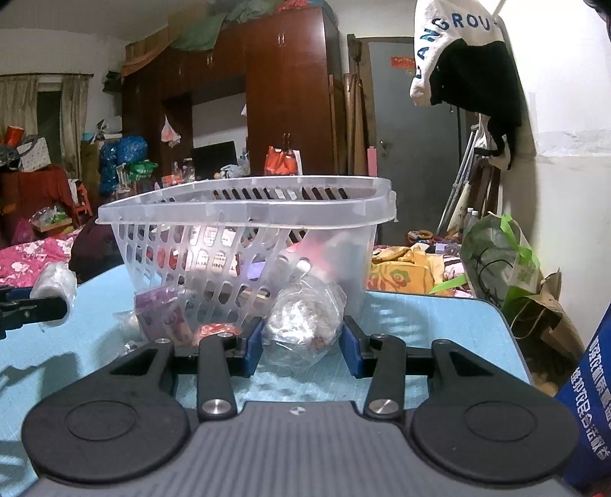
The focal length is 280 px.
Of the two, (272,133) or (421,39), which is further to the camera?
(272,133)

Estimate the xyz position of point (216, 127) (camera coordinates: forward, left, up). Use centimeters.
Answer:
(300.1, 100.5, 150.0)

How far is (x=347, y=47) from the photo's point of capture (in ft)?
7.481

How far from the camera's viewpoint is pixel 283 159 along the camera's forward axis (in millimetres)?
2290

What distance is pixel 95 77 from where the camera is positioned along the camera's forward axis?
8.231ft

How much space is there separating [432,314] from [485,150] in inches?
43.25

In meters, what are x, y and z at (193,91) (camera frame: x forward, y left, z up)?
(2.492, 1.142, 1.728)

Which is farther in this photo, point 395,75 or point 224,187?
point 395,75

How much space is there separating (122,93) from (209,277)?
4.015 meters

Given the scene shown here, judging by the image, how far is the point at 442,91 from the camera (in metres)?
0.854

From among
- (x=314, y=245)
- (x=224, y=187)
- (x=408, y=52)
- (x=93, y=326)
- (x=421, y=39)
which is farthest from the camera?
(x=408, y=52)

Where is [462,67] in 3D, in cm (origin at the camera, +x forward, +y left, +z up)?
(77.7, -60.6, 70.8)

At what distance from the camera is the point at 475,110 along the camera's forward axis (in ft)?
2.766

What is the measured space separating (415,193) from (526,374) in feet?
8.016

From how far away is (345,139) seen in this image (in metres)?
2.381

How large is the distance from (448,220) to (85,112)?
4.191 meters

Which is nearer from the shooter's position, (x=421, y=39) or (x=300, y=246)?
(x=300, y=246)

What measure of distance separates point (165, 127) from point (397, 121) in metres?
2.447

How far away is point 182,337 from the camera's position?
204 mm

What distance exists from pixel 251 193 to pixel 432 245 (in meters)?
1.254

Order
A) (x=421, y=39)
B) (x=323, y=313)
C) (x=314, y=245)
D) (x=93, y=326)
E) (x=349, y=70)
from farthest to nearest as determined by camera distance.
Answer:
(x=349, y=70) → (x=421, y=39) → (x=93, y=326) → (x=314, y=245) → (x=323, y=313)

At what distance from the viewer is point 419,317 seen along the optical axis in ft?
0.873

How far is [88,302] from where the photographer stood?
313 millimetres
